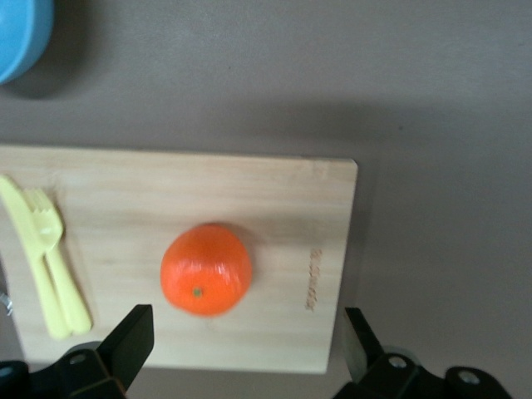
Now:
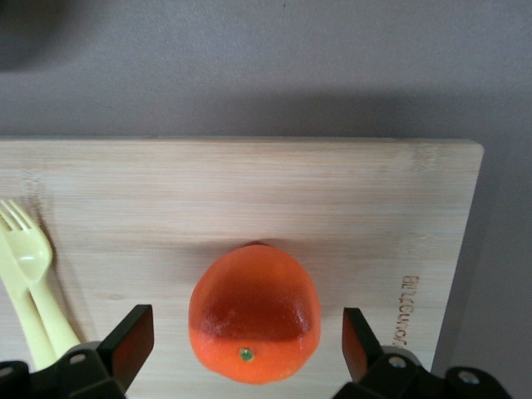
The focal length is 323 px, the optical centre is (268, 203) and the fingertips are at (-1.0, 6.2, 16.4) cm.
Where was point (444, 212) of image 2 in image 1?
[335, 207]
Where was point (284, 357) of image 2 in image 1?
[222, 296]
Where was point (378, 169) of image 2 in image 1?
[290, 177]
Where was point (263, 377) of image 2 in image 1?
[209, 310]
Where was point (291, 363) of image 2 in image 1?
[227, 301]
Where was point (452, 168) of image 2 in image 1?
[338, 178]
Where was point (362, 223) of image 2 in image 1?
[281, 212]
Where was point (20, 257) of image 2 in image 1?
[40, 229]
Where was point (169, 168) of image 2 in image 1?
[150, 171]
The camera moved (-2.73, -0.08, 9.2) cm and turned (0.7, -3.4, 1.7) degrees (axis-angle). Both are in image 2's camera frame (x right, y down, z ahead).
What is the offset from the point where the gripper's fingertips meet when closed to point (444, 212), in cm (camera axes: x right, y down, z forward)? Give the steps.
In image 1: (335, 207)
Lens distortion: small
Corrected for the turn = (335, 207) rotated by (-0.7, 3.4, -1.7) degrees = (355, 209)
Disparity in x = 355 - 444 = -89 px
Pixels from centre = 355 - 268 = 87 px
Depth = (focal length × move right - pixels from centre × move ahead) / disparity = (323 × (-2.73) - 87 × 9.2) / (-89) = (-881.79 - 800.4) / (-89) = -1682.19 / (-89) = 18.9 cm
Right of the camera = (x - centre x) × depth / focal length = (444 - 268) × 18.9 / 323 = 10.3 cm
Down from the camera = (y - centre y) × depth / focal length = (212 - 203) × 18.9 / 323 = 0.5 cm
Offset = (right, down, depth) - fingertips = (10.3, 0.5, 18.9) - (-1.0, 6.2, 16.4) = (11.3, -5.7, 2.5) cm
Between the fingers? no
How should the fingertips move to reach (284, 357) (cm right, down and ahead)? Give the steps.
In image 1: (222, 296)
Lens distortion: small
Corrected for the turn = (222, 296) rotated by (-0.7, 3.4, -1.7) degrees = (244, 301)
Disparity in y = 301 - 357 = -56 px
Pixels from centre = 301 - 203 = 98 px
Depth = (focal length × move down - pixels from centre × move ahead) / disparity = (323 × (-0.08) - 98 × 9.2) / (-56) = (-25.84 - 901.6) / (-56) = -927.44 / (-56) = 16.6 cm
Right of the camera = (x - centre x) × depth / focal length = (284 - 268) × 16.6 / 323 = 0.8 cm
Down from the camera = (y - centre y) × depth / focal length = (357 - 203) × 16.6 / 323 = 7.9 cm
Offset = (right, down, depth) - fingertips = (0.8, 7.9, 16.6) - (-1.0, 6.2, 16.4) = (1.8, 1.7, 0.2) cm
Between the fingers? maybe
